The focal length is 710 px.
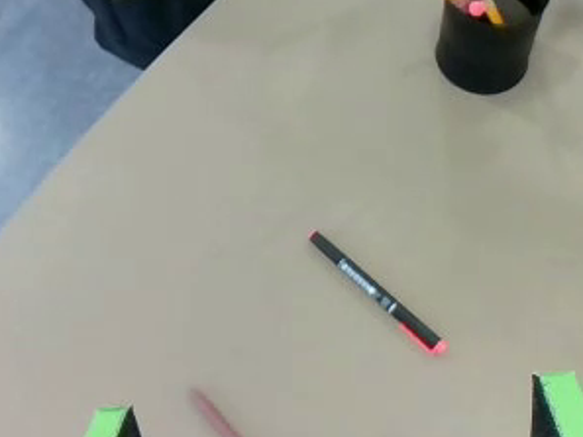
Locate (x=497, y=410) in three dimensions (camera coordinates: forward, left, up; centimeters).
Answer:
(49.3, -14.9, -14.1)

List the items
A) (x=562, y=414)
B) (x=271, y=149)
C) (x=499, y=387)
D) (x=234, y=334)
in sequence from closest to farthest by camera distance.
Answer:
(x=562, y=414) → (x=499, y=387) → (x=234, y=334) → (x=271, y=149)

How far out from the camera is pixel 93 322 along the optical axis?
1.813 feet

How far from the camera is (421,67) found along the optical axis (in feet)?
1.980

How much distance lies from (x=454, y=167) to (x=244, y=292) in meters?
0.196

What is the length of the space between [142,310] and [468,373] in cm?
25.4

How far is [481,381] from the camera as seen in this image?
50.3 cm

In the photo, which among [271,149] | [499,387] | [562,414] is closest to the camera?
[562,414]

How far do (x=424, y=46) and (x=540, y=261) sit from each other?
0.714ft

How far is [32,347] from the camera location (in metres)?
0.550

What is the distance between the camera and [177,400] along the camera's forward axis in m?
0.523

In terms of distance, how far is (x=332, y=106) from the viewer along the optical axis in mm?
599

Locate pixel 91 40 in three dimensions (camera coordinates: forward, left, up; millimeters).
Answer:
(1829, 541, 476)

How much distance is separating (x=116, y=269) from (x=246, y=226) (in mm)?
111

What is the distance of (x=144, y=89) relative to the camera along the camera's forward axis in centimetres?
62.5

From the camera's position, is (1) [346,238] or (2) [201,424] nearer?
(2) [201,424]

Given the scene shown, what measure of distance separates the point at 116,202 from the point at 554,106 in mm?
380

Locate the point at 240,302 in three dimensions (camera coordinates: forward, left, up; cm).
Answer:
(54.5, 3.9, -6.5)

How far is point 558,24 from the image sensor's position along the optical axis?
1.987 feet

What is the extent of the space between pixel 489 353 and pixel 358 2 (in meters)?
0.336

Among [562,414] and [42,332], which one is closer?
[562,414]

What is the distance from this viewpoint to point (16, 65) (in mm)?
1827

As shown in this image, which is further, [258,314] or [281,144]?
[281,144]
